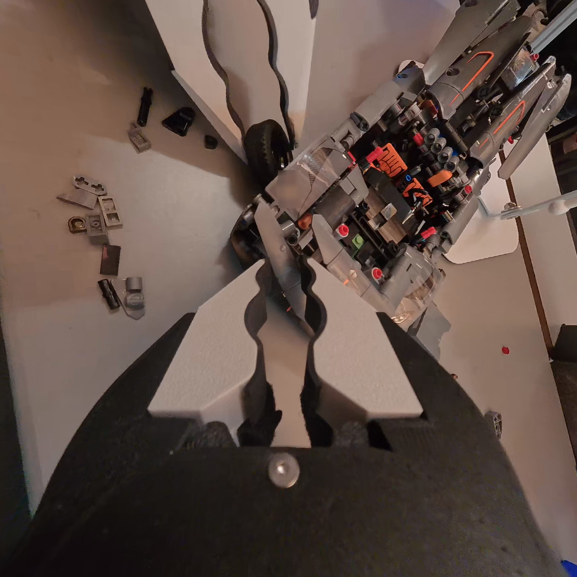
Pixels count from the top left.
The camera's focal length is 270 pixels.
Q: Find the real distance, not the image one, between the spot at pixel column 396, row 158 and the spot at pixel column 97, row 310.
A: 22 cm or so.
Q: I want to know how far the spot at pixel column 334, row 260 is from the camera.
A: About 13 cm from the camera.
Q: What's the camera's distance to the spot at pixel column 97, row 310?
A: Close to 14 cm.
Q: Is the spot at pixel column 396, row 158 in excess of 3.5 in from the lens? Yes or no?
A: yes
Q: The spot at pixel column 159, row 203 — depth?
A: Maybe 16 cm.
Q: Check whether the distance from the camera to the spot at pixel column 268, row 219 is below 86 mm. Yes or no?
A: no
